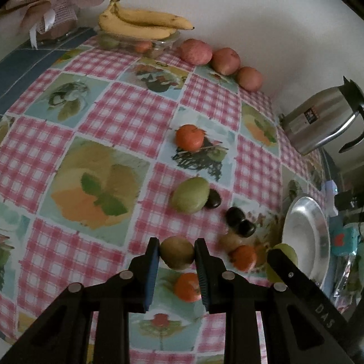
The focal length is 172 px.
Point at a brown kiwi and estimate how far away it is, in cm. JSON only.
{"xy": [176, 252], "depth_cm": 10.3}
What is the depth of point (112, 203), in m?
0.194
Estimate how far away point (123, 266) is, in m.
0.179
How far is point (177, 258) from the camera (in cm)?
10.3
